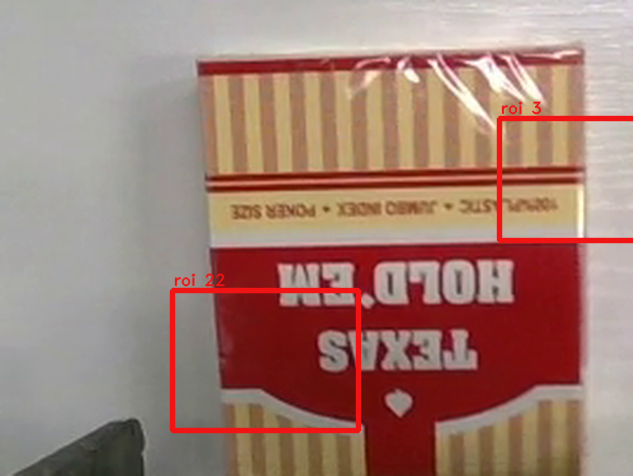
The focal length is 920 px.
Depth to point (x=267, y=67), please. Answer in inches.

Roughly 6.3 inches.

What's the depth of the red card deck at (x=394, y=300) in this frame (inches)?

Roughly 6.3 inches.

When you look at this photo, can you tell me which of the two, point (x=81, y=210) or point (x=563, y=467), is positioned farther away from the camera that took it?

Point (x=81, y=210).

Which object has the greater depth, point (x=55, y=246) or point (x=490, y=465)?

Point (x=55, y=246).

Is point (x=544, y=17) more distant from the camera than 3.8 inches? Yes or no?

Yes.

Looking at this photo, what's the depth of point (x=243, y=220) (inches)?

Roughly 6.4 inches.

